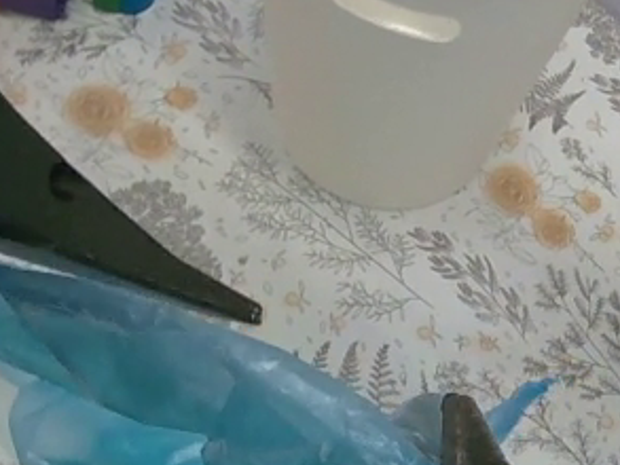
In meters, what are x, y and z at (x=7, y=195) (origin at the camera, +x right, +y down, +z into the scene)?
(-0.057, -0.007, 0.171)

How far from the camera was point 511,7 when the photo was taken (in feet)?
1.185

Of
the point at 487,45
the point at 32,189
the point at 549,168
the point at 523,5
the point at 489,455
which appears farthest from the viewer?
the point at 549,168

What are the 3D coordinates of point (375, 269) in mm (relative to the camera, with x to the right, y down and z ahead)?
(45, 25, 557)

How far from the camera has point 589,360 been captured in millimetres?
537

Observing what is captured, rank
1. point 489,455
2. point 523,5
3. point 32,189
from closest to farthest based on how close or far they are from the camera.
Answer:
1. point 489,455
2. point 32,189
3. point 523,5

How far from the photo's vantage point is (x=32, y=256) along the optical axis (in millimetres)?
204

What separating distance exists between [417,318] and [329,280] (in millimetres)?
64

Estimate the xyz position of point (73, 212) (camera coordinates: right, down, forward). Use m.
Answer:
(-0.049, -0.004, 0.188)

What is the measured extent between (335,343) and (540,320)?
140 millimetres

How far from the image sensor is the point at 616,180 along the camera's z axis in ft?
1.957

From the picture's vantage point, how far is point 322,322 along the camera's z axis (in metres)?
0.540

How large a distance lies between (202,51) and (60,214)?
0.452 meters

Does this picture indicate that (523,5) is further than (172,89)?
No

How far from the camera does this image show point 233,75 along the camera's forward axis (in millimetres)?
614

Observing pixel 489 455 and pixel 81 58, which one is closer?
pixel 489 455

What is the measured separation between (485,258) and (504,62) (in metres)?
0.188

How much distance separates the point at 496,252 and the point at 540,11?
0.747 feet

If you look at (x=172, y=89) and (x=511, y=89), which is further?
(x=172, y=89)

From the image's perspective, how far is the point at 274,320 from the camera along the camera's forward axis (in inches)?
21.23

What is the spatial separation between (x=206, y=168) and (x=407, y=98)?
190 mm

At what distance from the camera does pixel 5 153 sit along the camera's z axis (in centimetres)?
16.9

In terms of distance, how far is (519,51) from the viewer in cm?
40.5
